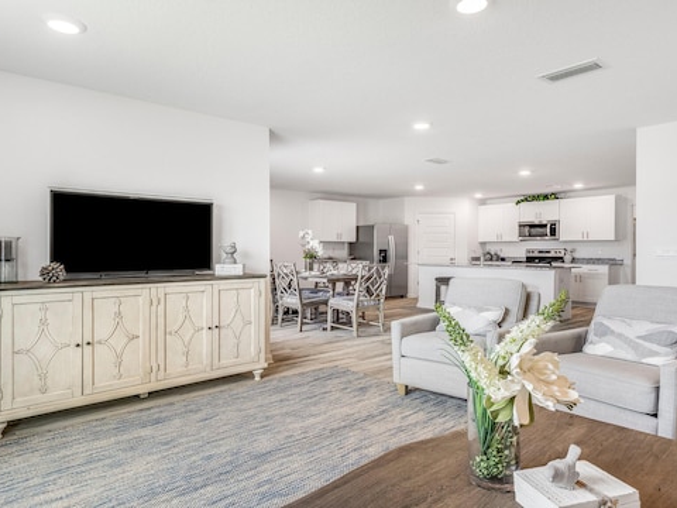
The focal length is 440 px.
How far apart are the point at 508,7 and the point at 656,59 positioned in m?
1.35

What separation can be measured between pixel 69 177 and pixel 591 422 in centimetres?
371

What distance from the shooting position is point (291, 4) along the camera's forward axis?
7.38 ft

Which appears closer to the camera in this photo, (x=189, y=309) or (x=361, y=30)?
(x=361, y=30)

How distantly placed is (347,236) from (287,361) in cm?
581

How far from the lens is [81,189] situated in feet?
11.3

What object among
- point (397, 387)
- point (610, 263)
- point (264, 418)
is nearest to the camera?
point (264, 418)

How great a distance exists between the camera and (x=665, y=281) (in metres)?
4.31

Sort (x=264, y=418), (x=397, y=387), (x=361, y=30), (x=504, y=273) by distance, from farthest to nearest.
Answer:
(x=504, y=273) → (x=397, y=387) → (x=264, y=418) → (x=361, y=30)

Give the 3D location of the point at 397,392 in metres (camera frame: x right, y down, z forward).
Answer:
(0.48, 1.13, 3.59)

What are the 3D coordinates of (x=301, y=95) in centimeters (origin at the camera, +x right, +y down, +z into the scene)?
(-30, -128, 357)

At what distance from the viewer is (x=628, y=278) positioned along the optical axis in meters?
8.52

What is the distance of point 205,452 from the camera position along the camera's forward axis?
8.43ft

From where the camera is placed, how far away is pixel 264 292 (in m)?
3.99

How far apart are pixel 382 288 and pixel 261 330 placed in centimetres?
271

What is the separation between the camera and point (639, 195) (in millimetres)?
4459

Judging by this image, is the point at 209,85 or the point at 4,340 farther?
the point at 209,85

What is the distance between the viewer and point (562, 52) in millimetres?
2774

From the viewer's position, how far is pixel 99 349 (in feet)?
10.2

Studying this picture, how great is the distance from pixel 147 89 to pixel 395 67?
6.37ft

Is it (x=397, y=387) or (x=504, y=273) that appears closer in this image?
(x=397, y=387)

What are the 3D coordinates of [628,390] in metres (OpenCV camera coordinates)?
(1.55, 0.73, 2.34)

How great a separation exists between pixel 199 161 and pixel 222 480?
277cm
